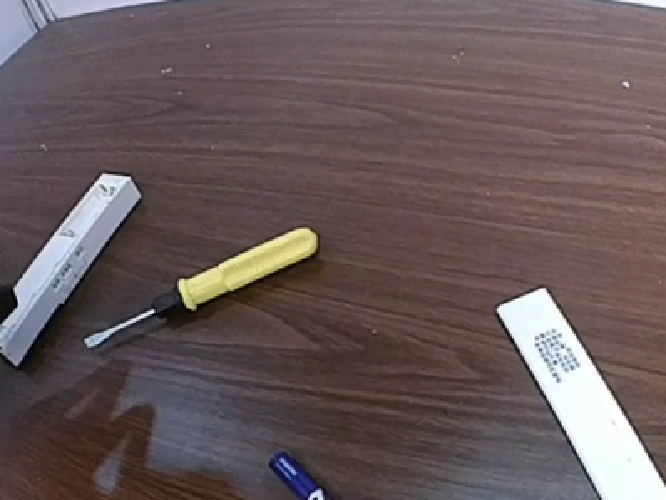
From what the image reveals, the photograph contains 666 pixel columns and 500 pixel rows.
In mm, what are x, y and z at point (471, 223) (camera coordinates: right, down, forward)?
(79, -16, 322)

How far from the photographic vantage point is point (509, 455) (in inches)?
9.03

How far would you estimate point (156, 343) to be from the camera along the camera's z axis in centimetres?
31.0

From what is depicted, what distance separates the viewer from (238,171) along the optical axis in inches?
15.53

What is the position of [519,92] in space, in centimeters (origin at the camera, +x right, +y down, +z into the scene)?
(13.7, -11.9, 39.8)

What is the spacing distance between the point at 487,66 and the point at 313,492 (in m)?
0.347

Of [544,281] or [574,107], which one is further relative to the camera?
[574,107]

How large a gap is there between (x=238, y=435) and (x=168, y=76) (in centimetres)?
38.0

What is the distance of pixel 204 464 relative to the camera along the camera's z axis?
25.6 centimetres

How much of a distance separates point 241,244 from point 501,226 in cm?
15.5

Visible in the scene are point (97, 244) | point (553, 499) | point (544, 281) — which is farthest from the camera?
point (97, 244)

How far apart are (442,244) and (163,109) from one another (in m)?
0.293

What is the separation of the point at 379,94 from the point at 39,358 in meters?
0.305

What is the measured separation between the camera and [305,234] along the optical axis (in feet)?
1.056

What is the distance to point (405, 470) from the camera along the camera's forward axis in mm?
235

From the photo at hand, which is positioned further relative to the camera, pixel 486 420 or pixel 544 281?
pixel 544 281

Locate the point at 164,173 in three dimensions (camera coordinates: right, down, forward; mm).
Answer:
(-126, -59, 413)

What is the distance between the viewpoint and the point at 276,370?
282 mm

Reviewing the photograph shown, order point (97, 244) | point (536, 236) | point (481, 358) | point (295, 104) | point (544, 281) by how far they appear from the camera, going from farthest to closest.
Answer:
point (295, 104), point (97, 244), point (536, 236), point (544, 281), point (481, 358)

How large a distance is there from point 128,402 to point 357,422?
0.417ft

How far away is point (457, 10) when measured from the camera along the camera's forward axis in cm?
49.9

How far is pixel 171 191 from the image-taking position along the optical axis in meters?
0.396
